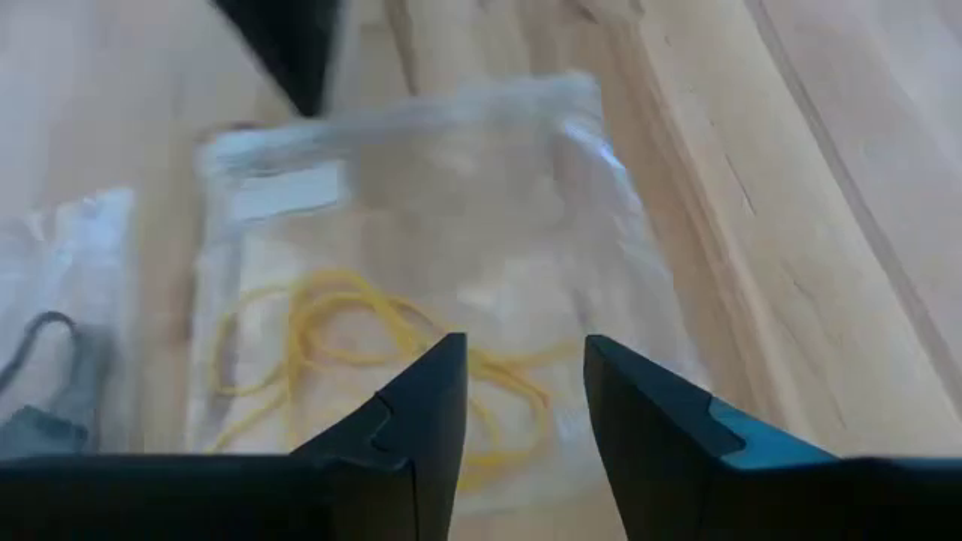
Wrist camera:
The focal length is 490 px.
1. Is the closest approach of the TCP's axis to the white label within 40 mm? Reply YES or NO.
NO
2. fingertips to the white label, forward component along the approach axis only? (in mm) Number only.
92
